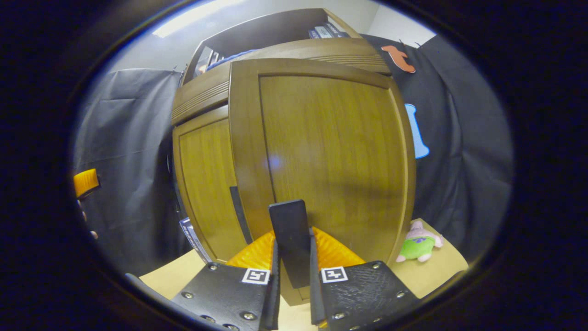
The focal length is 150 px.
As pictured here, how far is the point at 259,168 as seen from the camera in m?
0.142

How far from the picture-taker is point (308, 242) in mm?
116

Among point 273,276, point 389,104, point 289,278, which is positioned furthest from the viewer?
point 389,104

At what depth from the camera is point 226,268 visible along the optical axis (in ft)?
0.216

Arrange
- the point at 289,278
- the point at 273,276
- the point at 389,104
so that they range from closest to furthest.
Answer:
the point at 273,276
the point at 289,278
the point at 389,104

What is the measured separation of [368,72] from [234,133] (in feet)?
0.696

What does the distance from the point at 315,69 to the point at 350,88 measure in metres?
0.052

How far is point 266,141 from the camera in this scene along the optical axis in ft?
0.468

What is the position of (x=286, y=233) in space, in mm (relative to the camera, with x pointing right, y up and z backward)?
(-7, -63, -115)

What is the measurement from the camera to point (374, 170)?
0.166m

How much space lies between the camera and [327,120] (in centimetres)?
14.7

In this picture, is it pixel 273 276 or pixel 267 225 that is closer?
pixel 273 276

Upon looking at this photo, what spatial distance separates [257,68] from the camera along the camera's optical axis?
5.14 inches

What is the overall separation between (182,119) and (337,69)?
0.403m

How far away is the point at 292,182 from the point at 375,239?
0.164 meters

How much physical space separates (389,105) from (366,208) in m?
0.172

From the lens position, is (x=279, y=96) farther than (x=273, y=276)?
Yes

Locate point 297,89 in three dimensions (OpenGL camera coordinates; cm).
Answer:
(0.3, 9.7, -13.8)

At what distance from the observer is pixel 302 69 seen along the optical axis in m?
0.134

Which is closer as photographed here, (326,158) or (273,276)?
(273,276)

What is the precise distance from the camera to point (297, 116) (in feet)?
0.464

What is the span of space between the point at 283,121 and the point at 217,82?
291 millimetres

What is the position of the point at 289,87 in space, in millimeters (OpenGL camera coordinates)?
(-6, 101, -137)
